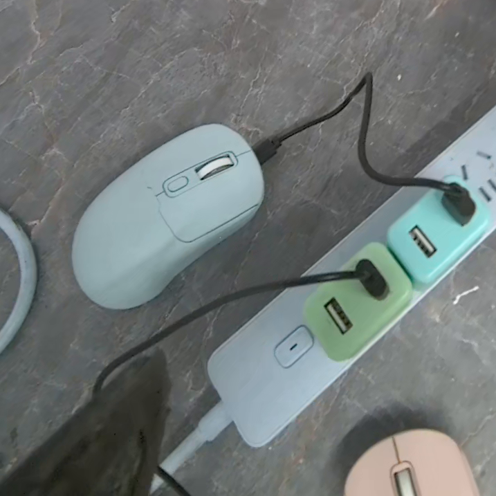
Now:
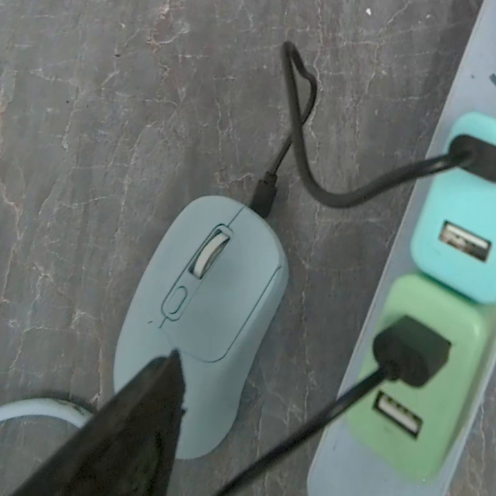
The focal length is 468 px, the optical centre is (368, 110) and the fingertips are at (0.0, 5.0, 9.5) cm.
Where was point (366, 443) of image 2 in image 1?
[307, 321]
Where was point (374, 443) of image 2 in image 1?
[313, 324]
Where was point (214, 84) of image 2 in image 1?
[264, 53]
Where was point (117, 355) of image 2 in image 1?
[98, 199]
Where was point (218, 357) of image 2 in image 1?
[187, 240]
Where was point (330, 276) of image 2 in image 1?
[283, 232]
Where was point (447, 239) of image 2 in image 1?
[413, 234]
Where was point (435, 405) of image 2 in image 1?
[364, 321]
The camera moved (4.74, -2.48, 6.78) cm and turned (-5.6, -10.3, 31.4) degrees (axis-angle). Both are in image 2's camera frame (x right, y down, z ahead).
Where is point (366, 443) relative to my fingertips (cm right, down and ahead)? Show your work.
Match in image 1: (307, 321)
Lens distortion: small
Without the rotation = (307, 321) rotated by (5.6, 10.3, -31.4) degrees = (492, 251)
Parallax in y = 251 - 443 = -192 px
Pixels from centre = 251 - 110 = 141 px
Depth = (focal length × move down - pixels from centre × move ahead) / parallax = (468 × (-2.48) - 141 × 6.78) / (-192) = (-1160.64 - 955.98) / (-192) = -2116.62 / (-192) = 11.0 cm
Right of the camera ≈ 0.0 cm
Down from the camera ≈ 7.3 cm
Offset = (right, down, depth) - fingertips = (0.0, 7.3, 11.0) - (0.0, 5.0, 9.5) = (0.0, 2.3, 1.5) cm
Is that point where the fingertips would close? no
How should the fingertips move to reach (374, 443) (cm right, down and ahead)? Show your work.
Match in image 1: (313, 324)
Lens distortion: small
Without the rotation = (313, 324) rotated by (5.6, 10.3, -31.4) degrees = (499, 251)
Parallax in y = 251 - 443 = -192 px
Pixels from centre = 251 - 110 = 141 px
Depth = (focal length × move down - pixels from centre × move ahead) / parallax = (468 × (-2.48) - 141 × 6.78) / (-192) = (-1160.64 - 955.98) / (-192) = -2116.62 / (-192) = 11.0 cm
Right of the camera ≈ 0.2 cm
Down from the camera ≈ 7.3 cm
Offset = (right, down, depth) - fingertips = (0.2, 7.3, 11.0) - (0.0, 5.0, 9.5) = (0.2, 2.3, 1.5) cm
Is that point where the fingertips would close? no
